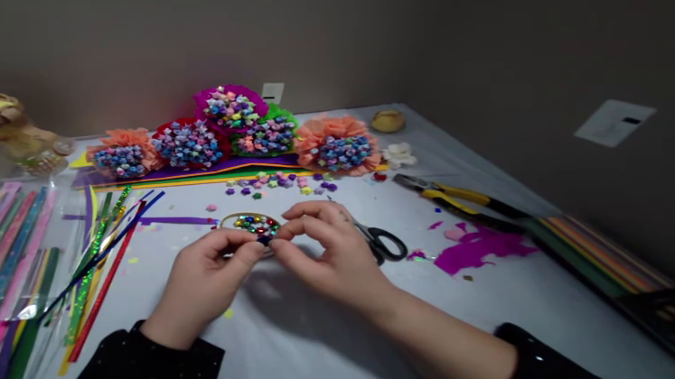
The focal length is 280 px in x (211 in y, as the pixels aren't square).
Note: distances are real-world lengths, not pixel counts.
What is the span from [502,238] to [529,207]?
0.082m

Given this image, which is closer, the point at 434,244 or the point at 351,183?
the point at 434,244

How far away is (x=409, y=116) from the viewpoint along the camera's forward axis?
0.666 meters

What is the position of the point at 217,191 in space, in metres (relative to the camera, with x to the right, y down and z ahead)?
(-0.179, 0.007, 0.410)

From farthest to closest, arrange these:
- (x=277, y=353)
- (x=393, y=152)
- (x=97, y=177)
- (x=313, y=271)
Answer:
(x=393, y=152), (x=97, y=177), (x=277, y=353), (x=313, y=271)

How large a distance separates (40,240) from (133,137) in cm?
23.0

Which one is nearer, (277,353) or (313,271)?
(313,271)

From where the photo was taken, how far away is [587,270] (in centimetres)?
42.4

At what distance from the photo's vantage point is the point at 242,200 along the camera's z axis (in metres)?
0.408

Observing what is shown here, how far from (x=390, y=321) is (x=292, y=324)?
0.111 m

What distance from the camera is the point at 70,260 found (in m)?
0.288

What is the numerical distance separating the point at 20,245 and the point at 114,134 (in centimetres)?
23.5

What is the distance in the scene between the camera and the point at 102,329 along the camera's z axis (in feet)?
0.858

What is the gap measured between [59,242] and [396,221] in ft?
1.510

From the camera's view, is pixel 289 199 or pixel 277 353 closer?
pixel 277 353

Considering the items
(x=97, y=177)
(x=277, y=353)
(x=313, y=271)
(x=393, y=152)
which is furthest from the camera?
(x=393, y=152)

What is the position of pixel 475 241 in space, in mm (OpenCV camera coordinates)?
(154, 79, 439)

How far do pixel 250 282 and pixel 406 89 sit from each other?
761 millimetres

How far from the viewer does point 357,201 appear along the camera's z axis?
45.2cm

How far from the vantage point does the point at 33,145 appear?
1.064 ft

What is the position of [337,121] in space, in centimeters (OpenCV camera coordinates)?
(-0.1, -13.3, 43.4)

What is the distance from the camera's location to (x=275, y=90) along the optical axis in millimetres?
528

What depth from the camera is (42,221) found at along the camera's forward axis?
0.999 ft
